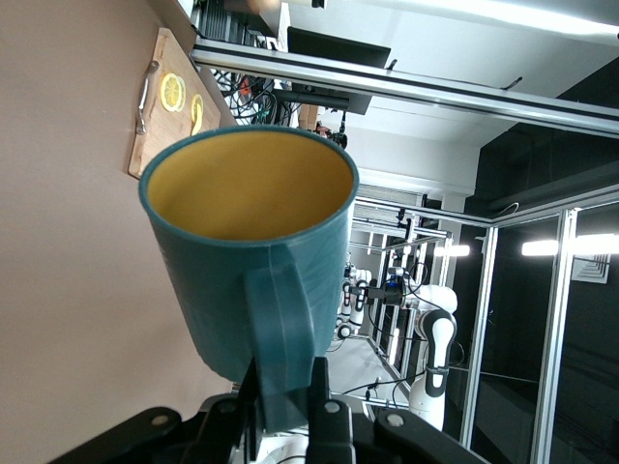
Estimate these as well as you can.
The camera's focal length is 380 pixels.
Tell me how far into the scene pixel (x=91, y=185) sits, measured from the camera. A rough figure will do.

48 cm

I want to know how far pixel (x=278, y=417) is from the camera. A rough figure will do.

13 cm

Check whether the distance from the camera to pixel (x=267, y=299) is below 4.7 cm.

no

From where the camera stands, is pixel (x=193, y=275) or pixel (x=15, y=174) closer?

pixel (x=193, y=275)

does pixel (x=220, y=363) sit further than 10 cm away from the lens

yes

